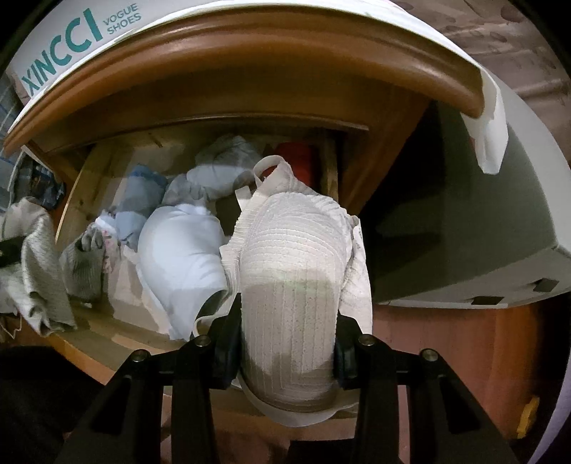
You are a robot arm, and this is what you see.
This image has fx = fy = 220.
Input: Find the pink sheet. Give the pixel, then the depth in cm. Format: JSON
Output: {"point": null, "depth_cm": null}
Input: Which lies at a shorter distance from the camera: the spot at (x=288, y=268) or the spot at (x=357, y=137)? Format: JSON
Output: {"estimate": "spot at (x=288, y=268)"}
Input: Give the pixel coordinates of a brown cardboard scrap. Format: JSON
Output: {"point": null}
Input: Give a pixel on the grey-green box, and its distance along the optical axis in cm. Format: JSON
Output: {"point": [464, 232], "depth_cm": 16}
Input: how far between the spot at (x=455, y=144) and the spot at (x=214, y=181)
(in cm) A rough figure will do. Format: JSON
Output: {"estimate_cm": 28}
